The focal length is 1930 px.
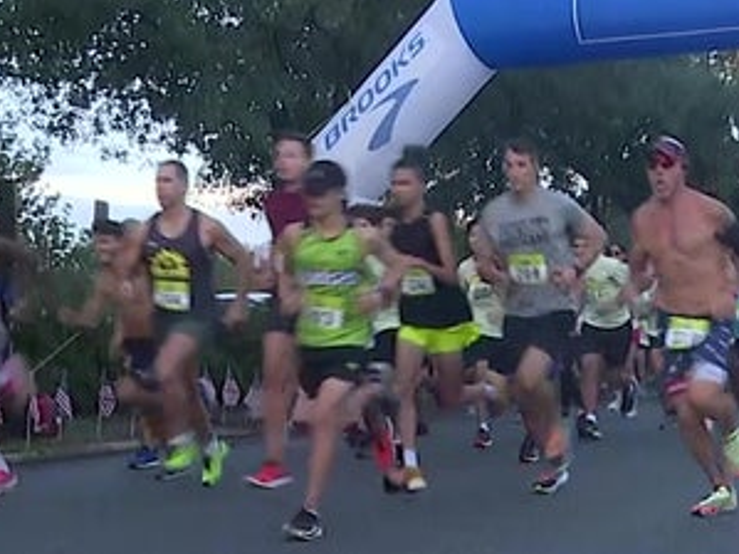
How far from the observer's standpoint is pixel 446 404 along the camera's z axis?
451 inches

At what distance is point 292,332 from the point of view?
9.75 meters

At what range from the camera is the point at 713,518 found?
893cm

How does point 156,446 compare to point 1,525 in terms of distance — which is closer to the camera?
point 1,525

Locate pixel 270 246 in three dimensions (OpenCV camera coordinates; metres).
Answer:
(-0.55, -0.17, 10.93)

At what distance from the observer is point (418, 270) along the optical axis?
416 inches

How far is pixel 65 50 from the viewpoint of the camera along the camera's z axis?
1858 centimetres

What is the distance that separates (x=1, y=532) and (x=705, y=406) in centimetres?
336

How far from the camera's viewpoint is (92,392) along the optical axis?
1782 cm

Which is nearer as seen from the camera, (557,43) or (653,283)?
(653,283)

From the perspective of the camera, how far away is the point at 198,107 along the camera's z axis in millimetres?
20478

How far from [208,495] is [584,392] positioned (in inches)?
177

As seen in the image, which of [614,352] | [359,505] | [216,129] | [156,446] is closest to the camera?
[359,505]

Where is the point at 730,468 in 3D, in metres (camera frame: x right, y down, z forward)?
(1.73, 0.92, 9.17)

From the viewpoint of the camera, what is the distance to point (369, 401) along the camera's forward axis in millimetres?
10476

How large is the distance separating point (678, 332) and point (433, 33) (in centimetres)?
827

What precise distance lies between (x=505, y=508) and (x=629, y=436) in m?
6.00

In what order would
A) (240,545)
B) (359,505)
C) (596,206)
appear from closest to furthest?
(240,545)
(359,505)
(596,206)

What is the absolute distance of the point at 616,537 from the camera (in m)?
8.33

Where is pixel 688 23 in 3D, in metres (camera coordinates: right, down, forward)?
(2.65, -2.12, 15.96)

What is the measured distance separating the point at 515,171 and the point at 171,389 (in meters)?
2.29

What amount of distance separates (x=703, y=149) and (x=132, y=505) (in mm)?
23610

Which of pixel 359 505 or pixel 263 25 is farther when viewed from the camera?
pixel 263 25
